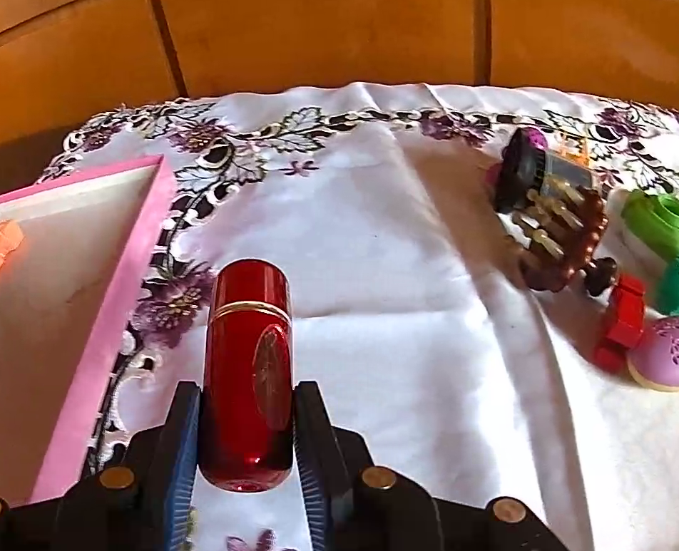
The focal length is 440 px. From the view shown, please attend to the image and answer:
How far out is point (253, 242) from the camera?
0.861 feet

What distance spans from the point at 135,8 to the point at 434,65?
0.368 m

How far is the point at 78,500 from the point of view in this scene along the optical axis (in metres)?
0.061

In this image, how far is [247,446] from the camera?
0.099 meters

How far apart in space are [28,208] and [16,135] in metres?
0.356

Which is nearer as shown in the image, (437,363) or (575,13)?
(437,363)

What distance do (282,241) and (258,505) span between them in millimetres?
157

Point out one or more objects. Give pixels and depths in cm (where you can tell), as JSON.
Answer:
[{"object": "red cylindrical bottle", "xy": [249, 351], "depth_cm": 11.5}, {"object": "purple dome", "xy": [677, 354]}]

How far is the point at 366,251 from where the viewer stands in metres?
0.254

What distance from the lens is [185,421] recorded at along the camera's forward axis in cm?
9.3

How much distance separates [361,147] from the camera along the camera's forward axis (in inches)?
13.39

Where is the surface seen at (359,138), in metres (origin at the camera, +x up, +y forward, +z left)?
(0.113, 0.352, -0.020)

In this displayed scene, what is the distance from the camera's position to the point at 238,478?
98mm

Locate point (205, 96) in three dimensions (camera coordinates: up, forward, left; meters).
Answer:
(0.231, 0.508, 0.164)

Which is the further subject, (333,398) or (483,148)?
(483,148)

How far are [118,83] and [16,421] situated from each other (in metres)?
0.477

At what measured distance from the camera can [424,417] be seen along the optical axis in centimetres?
17.7

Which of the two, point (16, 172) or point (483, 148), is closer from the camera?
point (483, 148)
